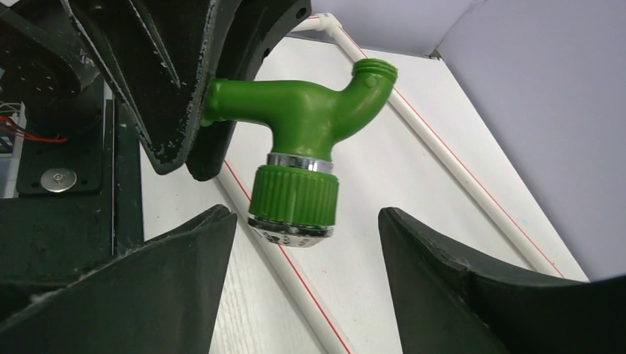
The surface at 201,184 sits 15.5 in from the camera.
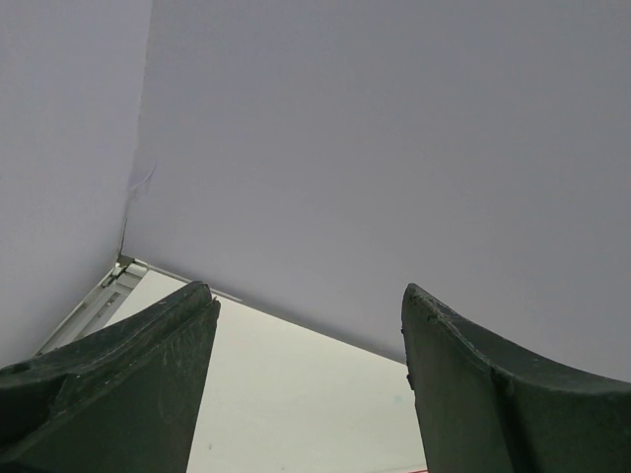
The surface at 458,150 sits 20.5 in from the camera.
